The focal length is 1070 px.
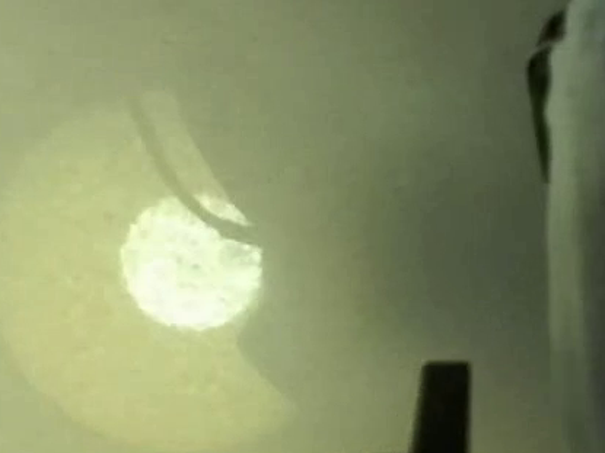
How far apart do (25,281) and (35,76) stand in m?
0.04

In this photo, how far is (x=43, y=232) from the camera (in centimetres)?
21.8

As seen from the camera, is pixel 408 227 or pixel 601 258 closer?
pixel 601 258

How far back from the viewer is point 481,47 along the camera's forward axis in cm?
20.8

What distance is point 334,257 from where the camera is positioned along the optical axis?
0.22 m

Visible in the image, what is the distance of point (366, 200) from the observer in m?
0.21

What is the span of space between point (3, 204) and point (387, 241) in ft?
0.24

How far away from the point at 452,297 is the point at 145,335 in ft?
0.20

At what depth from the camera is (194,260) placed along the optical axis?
21.7 centimetres

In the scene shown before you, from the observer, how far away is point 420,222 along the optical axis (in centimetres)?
21.4

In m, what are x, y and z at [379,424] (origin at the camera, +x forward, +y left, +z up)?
(0.221, -0.016, -0.041)

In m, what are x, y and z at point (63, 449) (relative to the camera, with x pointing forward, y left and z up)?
(0.225, 0.048, -0.046)

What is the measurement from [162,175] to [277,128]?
24mm

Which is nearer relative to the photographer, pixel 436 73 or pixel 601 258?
pixel 601 258

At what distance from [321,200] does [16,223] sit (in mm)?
58

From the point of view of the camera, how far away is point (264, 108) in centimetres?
21.2

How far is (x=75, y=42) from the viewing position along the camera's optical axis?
0.695 ft

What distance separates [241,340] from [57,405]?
3.9 cm

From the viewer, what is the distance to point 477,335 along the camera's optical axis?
0.712ft

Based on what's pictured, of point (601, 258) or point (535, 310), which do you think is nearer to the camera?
point (601, 258)

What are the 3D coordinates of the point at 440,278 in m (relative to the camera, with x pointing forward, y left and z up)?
(0.216, -0.028, -0.011)
